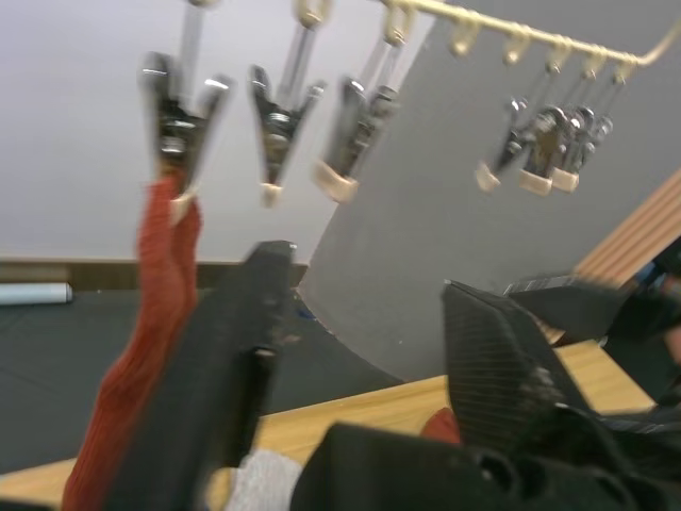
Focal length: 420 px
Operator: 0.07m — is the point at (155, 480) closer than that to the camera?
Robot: Yes.
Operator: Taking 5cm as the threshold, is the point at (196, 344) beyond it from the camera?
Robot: Yes.
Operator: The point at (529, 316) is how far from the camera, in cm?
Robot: The point at (529, 316) sits about 8.4cm away.
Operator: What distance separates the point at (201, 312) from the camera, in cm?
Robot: It's 7.1cm away.
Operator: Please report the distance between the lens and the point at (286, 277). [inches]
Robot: 3.4in, roughly.
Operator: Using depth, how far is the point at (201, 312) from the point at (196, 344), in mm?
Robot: That's roughly 8mm.
